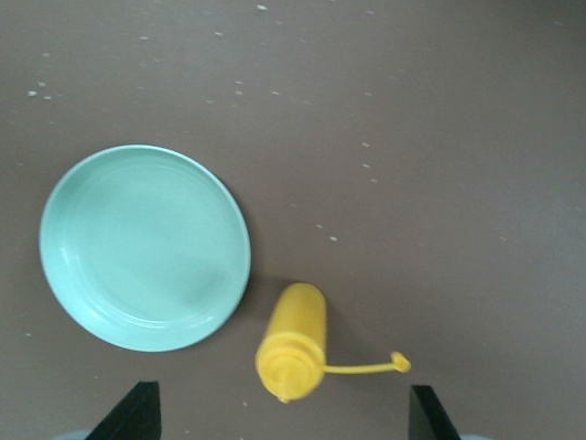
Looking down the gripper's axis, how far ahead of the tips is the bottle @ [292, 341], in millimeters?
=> 127
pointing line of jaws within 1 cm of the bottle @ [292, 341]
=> Nope.
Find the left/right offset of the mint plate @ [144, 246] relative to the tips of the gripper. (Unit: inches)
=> 6.1 left
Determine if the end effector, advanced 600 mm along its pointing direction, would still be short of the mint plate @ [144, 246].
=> Nope.
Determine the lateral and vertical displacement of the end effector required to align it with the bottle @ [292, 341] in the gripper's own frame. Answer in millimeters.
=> 5 left, 25 down
